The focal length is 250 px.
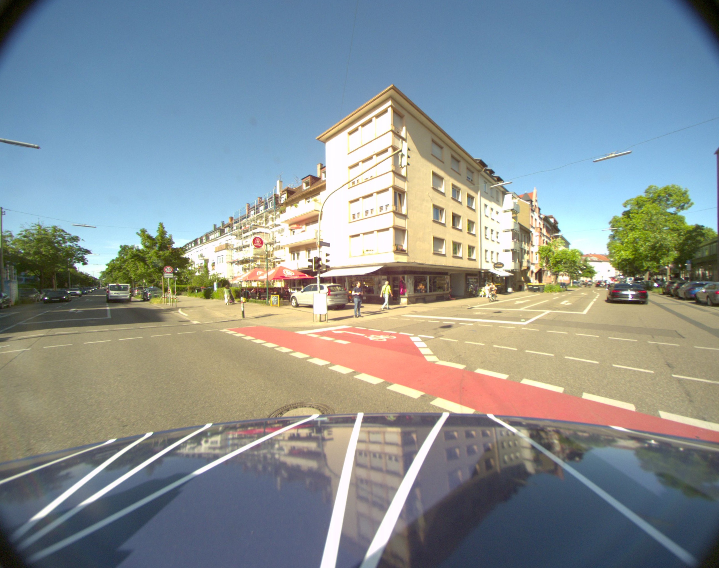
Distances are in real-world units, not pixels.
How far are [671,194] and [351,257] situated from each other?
61765mm

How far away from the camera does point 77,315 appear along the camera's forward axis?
48.4 feet

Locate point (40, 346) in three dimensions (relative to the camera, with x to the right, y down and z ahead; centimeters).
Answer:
(-909, 170, 717)

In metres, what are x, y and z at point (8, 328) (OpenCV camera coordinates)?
(-14.93, 1.78, 10.70)

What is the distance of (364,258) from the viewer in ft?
58.4

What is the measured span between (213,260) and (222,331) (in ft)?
145

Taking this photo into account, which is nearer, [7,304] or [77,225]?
[7,304]

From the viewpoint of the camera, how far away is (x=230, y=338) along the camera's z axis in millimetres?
8178

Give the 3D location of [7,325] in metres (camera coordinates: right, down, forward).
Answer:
(-16.57, 1.79, 11.85)

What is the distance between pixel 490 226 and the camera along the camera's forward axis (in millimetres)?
31490

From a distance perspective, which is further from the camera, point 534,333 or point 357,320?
point 357,320

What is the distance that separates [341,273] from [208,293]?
17994mm

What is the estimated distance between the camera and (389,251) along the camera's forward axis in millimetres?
17730

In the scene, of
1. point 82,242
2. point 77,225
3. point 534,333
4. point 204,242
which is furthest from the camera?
point 204,242

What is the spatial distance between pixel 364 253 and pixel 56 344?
51.2 ft

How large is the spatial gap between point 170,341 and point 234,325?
3622 mm

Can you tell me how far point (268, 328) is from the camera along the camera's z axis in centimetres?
1039

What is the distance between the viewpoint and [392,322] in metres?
11.6

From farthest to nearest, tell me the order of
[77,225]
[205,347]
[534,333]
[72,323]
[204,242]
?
[204,242] → [77,225] → [72,323] → [534,333] → [205,347]

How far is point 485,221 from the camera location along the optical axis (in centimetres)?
3014

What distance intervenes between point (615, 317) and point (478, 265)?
1773 centimetres

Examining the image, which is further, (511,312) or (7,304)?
(7,304)

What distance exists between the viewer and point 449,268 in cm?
2199
